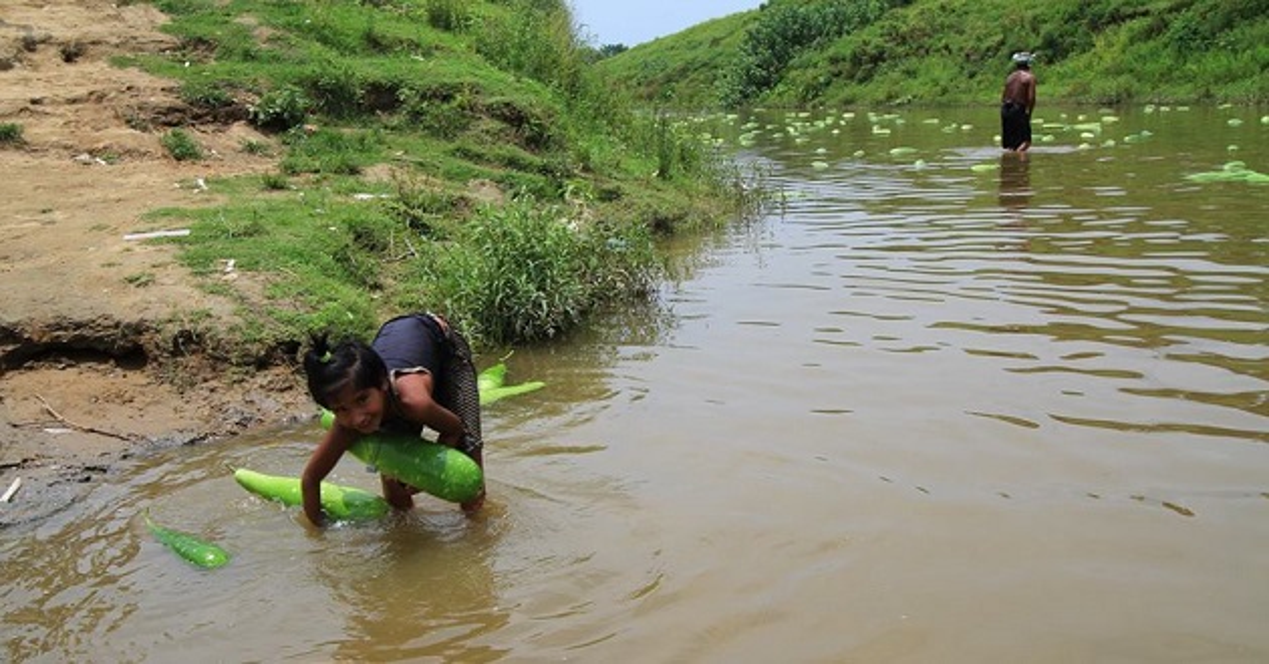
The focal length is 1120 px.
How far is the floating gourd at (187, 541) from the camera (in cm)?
386.7
